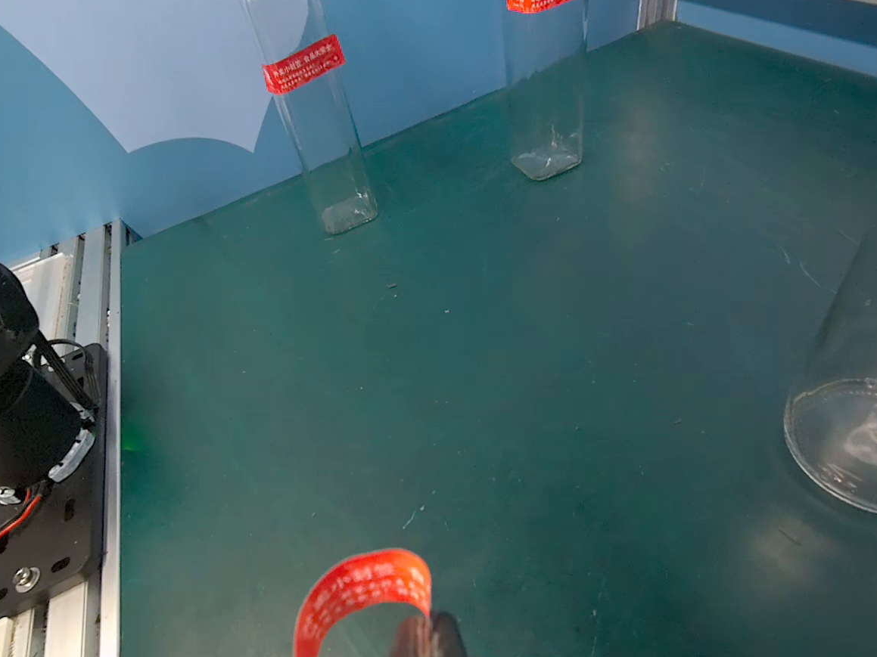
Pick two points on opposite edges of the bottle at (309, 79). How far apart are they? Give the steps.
Physical span: about 5.5 cm
Edge pixels: (270, 91), (337, 71)
Apparent span = sqrt((337 - 270)^2 + (91 - 71)^2) = 70 px
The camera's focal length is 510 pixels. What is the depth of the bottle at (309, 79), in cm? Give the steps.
Distance = focal length * physical span / apparent span = 510 * 5.5 / 70 = 40.1 cm
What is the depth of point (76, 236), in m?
0.590
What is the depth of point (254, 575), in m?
0.283
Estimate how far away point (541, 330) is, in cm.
36.2
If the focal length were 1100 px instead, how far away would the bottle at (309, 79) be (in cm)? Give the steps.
Distance = focal length * physical span / apparent span = 1100 * 5.5 / 70 = 86.4 cm
